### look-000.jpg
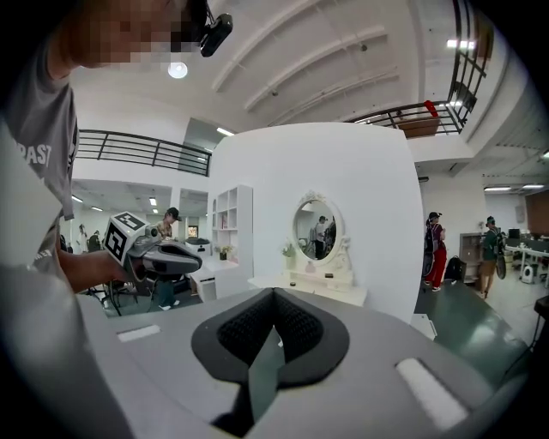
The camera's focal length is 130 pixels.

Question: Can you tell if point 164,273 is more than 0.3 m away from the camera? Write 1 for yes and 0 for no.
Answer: 0

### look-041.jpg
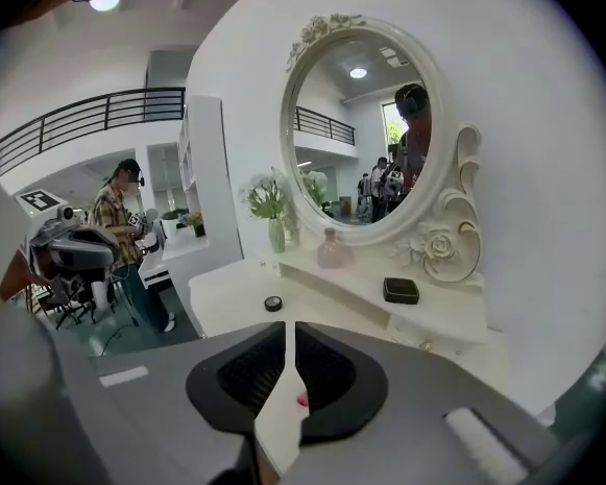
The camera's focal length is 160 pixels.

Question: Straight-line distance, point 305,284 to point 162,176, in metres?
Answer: 4.05 m

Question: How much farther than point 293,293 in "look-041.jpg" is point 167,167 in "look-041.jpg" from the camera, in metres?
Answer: The gap is 2.12 m.

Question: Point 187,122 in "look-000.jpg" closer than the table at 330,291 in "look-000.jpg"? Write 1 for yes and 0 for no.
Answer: 0

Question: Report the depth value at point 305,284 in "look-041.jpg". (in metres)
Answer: About 0.53 m.

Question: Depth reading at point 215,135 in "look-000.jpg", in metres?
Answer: It's roughly 3.98 m from the lens.

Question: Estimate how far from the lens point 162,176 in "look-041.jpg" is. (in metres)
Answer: It's 2.57 m away.

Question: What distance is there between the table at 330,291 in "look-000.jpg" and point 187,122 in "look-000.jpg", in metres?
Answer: About 5.33 m apart.

